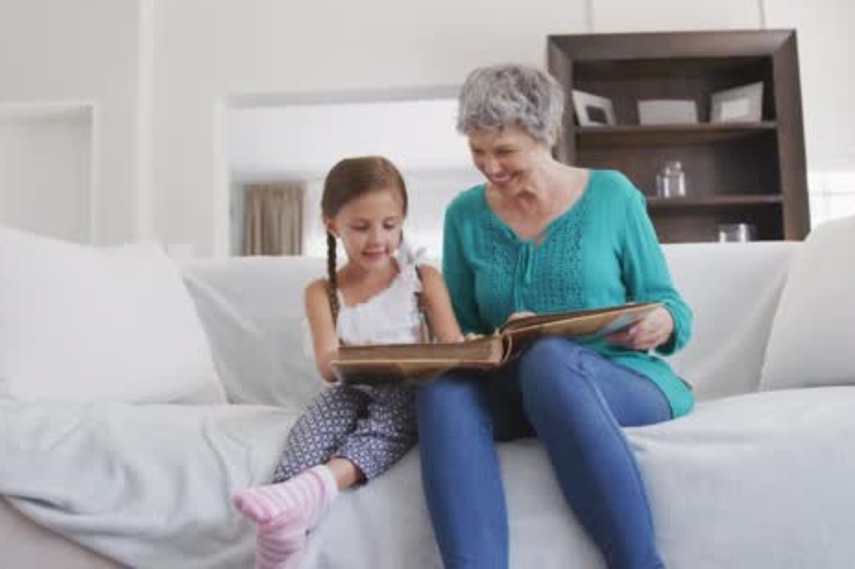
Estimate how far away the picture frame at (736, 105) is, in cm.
345.8
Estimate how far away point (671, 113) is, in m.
3.510
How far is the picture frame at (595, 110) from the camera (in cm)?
344.3
